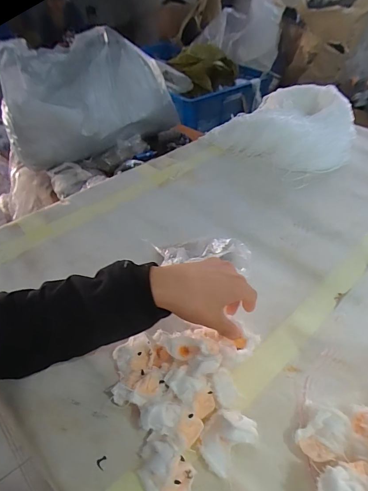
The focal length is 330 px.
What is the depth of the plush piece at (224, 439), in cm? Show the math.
Endpoints: (251, 419), (210, 470)
Real size ≈ 7.2 cm
Apparent size = √((251 - 210)² + (470 - 419)²) = 65 px
Depth = focal length · real size / apparent size = 330 · 7.2 / 65 = 36.6 cm
